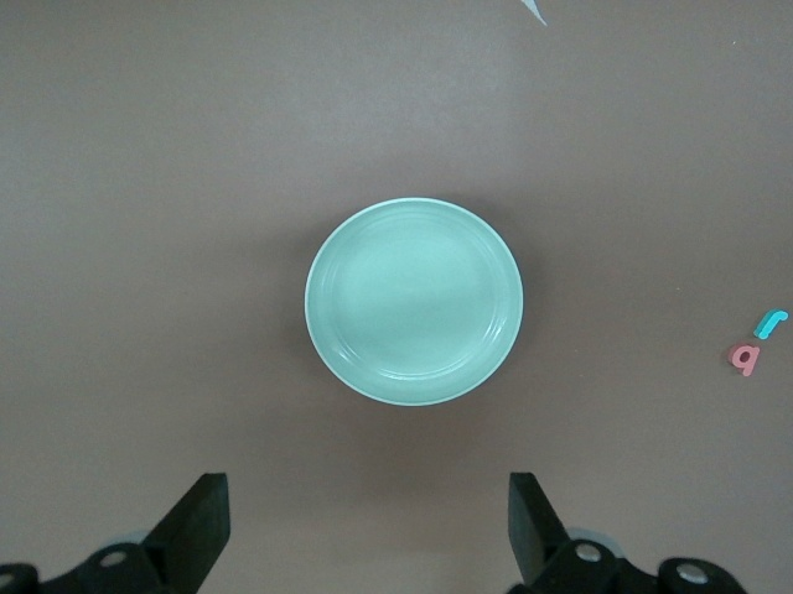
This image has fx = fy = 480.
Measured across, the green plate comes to 19.7 centimeters.
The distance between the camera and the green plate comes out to 45.2 centimeters.
